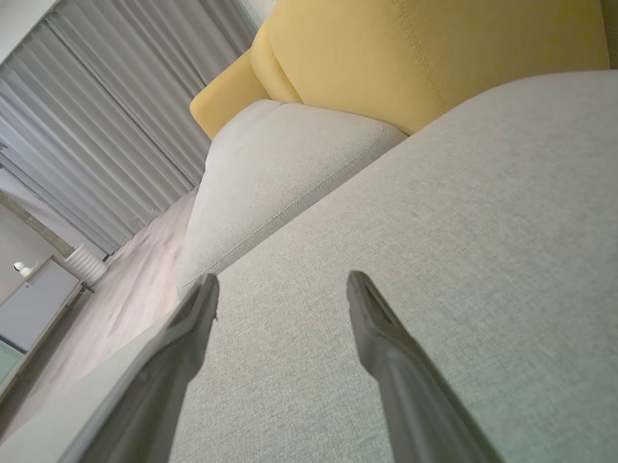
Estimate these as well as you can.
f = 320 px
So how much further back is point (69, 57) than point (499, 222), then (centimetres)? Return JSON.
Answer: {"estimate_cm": 275.1}
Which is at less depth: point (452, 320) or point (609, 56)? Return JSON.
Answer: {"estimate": "point (452, 320)"}
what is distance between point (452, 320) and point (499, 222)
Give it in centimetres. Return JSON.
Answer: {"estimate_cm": 8.2}
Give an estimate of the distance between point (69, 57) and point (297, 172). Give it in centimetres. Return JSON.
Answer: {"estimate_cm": 368.0}
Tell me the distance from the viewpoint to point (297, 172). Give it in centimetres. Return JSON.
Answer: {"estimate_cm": 62.8}
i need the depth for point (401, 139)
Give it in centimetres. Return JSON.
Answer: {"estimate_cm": 60.4}
